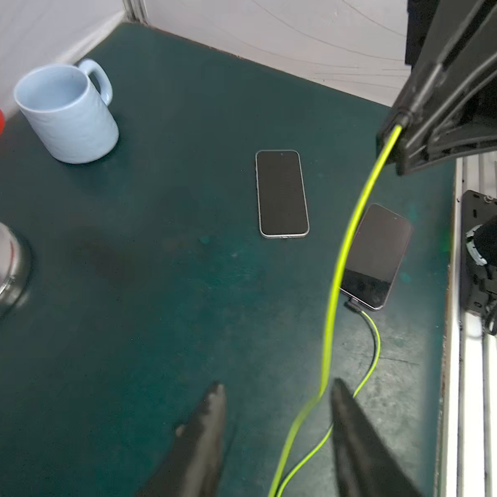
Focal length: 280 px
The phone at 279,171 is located 15.0 in from the end effector's fingertips.
